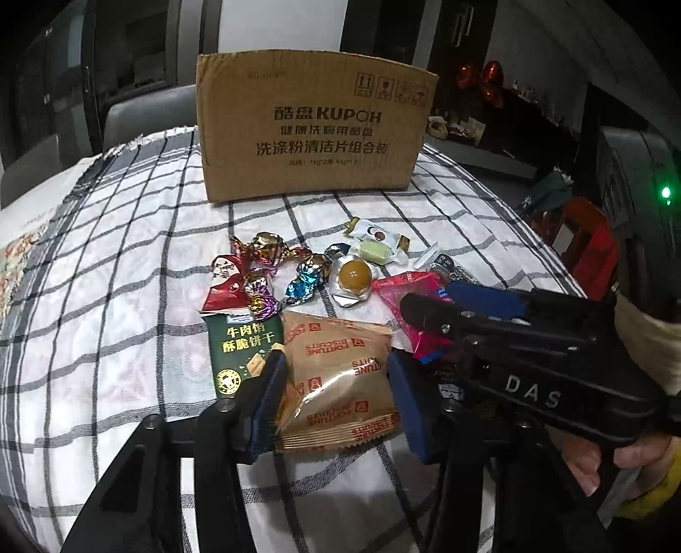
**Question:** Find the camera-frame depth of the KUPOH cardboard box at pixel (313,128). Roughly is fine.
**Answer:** 21 cm.

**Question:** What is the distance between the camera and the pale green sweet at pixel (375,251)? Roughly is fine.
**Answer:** 21 cm.

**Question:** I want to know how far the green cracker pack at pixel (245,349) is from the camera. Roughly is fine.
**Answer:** 14 cm.

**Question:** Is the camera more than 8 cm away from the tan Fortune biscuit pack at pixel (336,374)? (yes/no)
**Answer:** Yes.

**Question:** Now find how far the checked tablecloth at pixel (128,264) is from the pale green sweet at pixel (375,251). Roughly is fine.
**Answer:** 22 cm.

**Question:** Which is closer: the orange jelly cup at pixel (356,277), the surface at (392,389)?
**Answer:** The surface at (392,389).

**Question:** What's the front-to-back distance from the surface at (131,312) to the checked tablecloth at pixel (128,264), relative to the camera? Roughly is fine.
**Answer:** 3 cm.

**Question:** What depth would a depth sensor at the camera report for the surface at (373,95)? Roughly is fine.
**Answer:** 19 cm.

